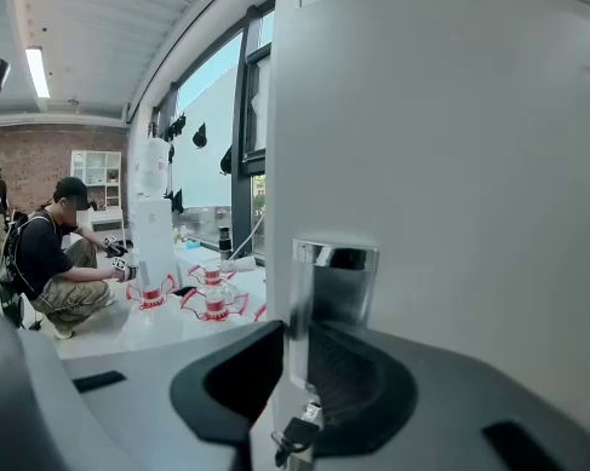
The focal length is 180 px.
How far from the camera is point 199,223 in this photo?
1.70 metres

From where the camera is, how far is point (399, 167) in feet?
0.29

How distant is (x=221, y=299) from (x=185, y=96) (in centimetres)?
249.6

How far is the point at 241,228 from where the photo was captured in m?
1.24

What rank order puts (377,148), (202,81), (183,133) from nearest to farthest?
(377,148)
(202,81)
(183,133)

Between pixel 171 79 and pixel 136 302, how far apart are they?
113.65 inches

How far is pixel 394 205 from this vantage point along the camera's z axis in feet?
0.30

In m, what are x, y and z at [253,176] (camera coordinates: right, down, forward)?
(-0.281, -0.404, 1.188)

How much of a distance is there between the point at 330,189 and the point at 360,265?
0.154ft

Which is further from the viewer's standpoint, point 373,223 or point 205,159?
point 205,159

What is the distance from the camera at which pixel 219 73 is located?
1260 mm

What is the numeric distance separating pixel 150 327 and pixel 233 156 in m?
1.07

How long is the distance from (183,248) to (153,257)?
36.0 cm

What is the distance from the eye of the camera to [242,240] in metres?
1.25

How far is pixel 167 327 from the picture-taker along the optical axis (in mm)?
472

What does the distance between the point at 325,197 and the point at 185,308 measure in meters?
0.56

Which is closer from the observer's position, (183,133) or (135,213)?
(135,213)

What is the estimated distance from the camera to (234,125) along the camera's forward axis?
3.587ft

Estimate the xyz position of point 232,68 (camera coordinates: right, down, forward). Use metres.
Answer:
(-0.536, -1.409, 1.155)

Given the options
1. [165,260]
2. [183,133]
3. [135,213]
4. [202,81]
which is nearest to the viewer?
[135,213]

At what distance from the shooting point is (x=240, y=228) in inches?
48.52

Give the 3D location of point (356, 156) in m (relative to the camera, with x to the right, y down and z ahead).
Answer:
(0.036, -0.045, 0.097)

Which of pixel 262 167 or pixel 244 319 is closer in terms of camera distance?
pixel 244 319
